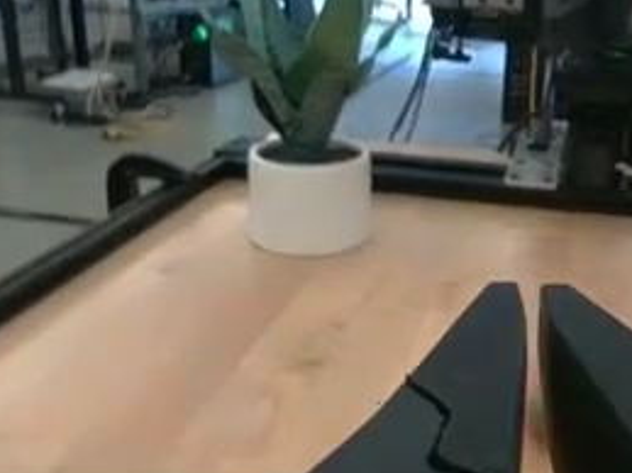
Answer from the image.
> Checking: how far is point [342, 415] from my camera right now? Tell me briefly.
I'd say 42.5 cm.
> By what amount is point [352, 96] deeper than point [618, 393]? Tell me briefly.
I'd say 54.2 cm.
> What's the camera depth reading for point [198, 64]? Tell me briefly.
Depth: 461.6 cm.
> Is point [545, 23] in excess of 30 cm from the lens?
yep
> Depth to point [625, 76], please. Tell me briefly.
The depth is 64.8 cm.
> please estimate depth for point [30, 252]
Tell me briefly.
Somewhere near 265.3 cm.
> How far off is point [198, 64] from point [545, 23]? Tell me briefly.
Around 429.5 cm, point to point.
> distance point [30, 252] and point [342, 415]
Tell me briefly.
Looks like 239.5 cm.
